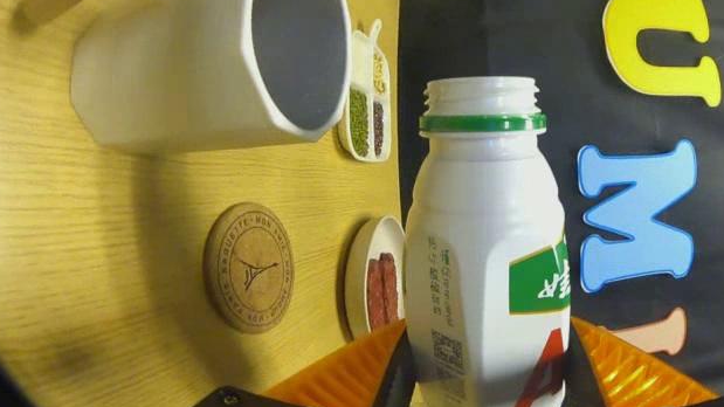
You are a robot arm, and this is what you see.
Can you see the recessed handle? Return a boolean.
false

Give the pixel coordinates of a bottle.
[487, 264]

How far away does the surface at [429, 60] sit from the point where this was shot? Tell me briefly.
The range from the camera to the surface at [429, 60] is 28.7 in.

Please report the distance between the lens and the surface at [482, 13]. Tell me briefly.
The surface at [482, 13] has a depth from the camera of 26.8 in.

